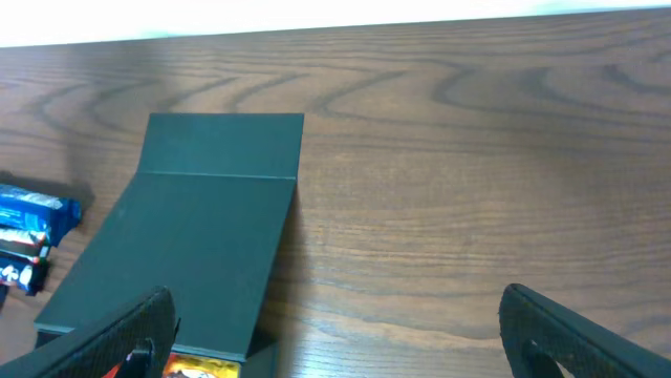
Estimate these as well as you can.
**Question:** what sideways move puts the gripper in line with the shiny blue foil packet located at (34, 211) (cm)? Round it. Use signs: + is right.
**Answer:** -33

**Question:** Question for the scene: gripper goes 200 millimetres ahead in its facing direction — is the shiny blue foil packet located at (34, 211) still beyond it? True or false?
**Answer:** True

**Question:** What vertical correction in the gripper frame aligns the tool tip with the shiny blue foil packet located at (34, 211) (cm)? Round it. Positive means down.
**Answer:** 11

